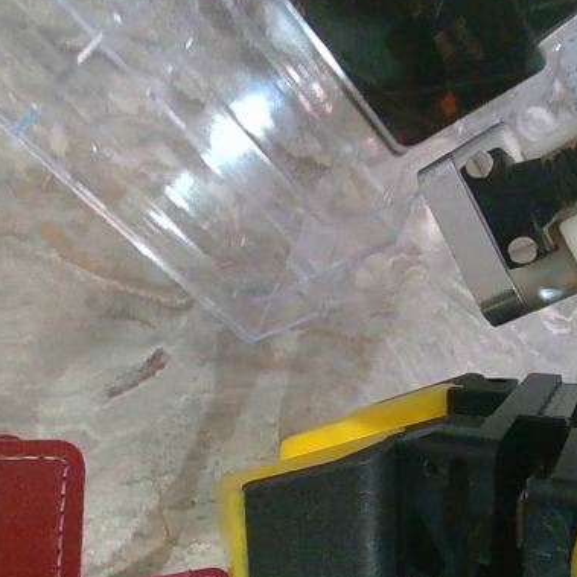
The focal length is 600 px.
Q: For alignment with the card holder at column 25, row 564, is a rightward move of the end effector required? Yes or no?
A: No.
